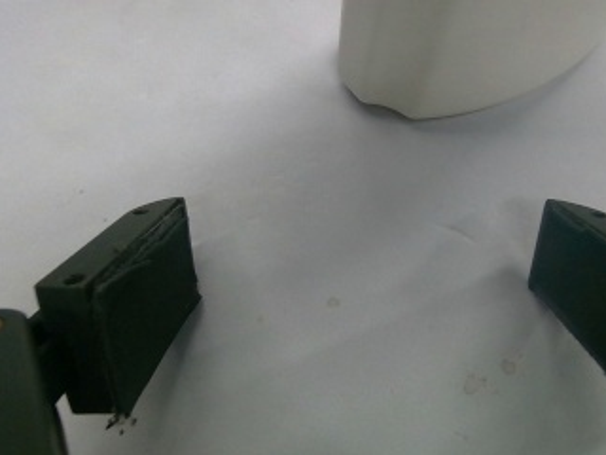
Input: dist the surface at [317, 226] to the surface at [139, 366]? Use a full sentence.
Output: The actual distance between the surface at [317, 226] and the surface at [139, 366] is close to 5.4 centimetres.
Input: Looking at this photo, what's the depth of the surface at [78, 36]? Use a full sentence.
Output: The z-distance from the camera to the surface at [78, 36] is 14.4 centimetres.
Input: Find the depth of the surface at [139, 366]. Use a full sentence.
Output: Relative to the camera, the surface at [139, 366] sits at a depth of 7.4 centimetres.
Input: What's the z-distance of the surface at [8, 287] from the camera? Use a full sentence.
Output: The distance from the camera to the surface at [8, 287] is 10.7 centimetres.
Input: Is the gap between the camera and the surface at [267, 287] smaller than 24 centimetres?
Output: yes
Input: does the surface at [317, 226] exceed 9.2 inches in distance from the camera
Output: no
